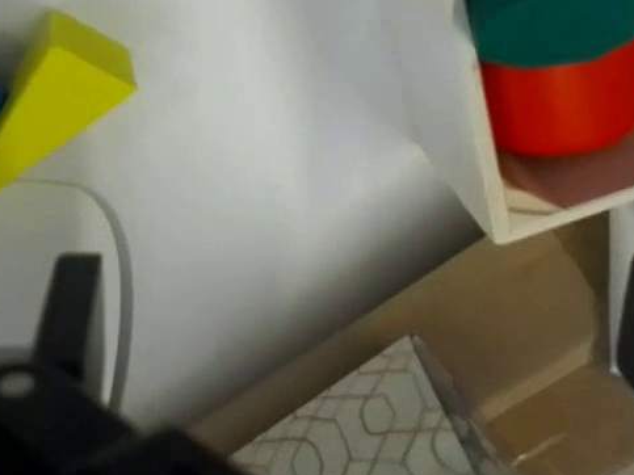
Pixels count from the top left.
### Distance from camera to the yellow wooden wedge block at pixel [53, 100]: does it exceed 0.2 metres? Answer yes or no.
Yes

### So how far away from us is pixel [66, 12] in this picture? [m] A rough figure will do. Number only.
0.26

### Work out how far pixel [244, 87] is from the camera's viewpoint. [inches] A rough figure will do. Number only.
11

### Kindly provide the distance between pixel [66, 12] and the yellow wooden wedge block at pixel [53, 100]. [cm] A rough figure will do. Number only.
3

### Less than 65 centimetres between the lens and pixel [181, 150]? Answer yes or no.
Yes

